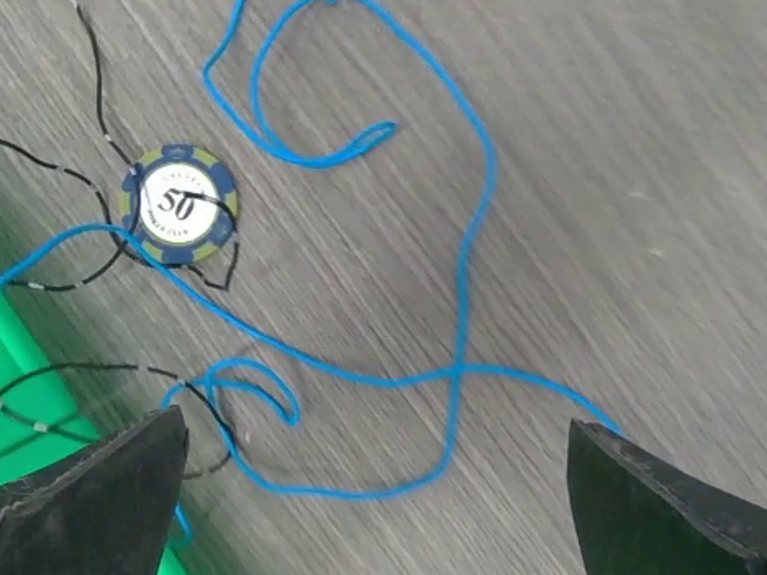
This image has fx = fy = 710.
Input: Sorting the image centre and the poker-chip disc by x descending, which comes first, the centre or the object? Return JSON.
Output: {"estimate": "the centre"}
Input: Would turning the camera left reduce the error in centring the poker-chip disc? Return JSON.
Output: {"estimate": "yes"}
